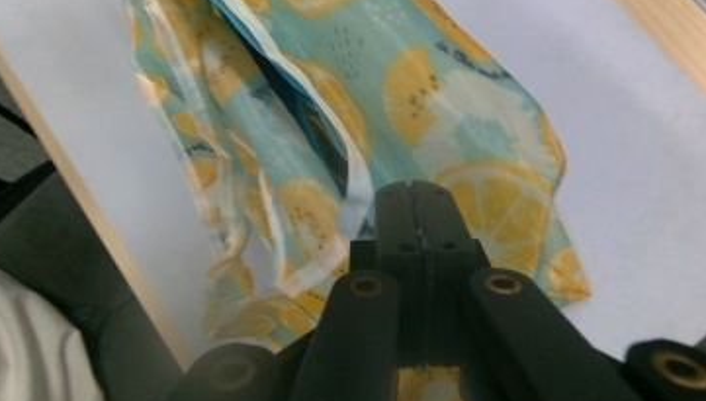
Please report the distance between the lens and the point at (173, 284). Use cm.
39 cm

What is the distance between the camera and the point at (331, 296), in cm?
7 cm

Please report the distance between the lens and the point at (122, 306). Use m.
0.55 m

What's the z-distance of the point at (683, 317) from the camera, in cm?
34 cm

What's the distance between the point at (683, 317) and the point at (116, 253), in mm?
506 mm

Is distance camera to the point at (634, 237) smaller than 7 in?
no

